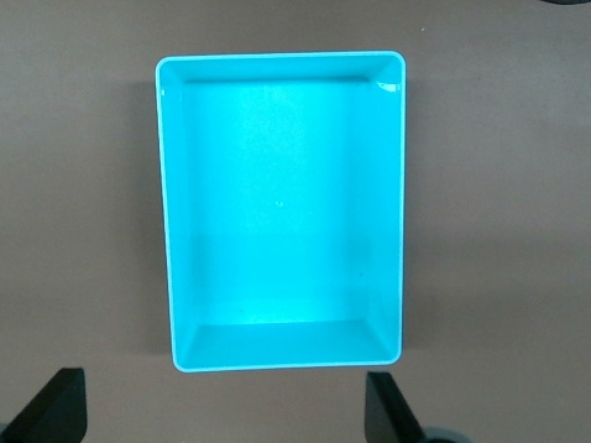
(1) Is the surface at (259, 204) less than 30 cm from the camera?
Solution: no
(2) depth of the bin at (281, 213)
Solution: 57 cm
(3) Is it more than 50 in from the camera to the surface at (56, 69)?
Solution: no
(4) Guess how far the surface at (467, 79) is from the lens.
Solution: 56 cm
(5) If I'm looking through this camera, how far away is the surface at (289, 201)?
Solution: 56 cm
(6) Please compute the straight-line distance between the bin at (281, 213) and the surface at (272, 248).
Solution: 4 cm
